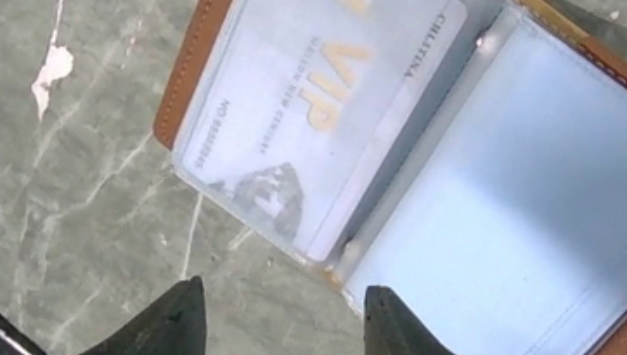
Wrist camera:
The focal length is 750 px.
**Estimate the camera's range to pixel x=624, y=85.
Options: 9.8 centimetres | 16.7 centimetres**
16.7 centimetres

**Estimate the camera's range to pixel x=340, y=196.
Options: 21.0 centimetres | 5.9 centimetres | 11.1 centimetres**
21.0 centimetres

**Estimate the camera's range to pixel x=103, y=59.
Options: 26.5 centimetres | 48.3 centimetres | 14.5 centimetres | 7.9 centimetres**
26.5 centimetres

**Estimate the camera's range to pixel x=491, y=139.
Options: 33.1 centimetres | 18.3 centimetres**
18.3 centimetres

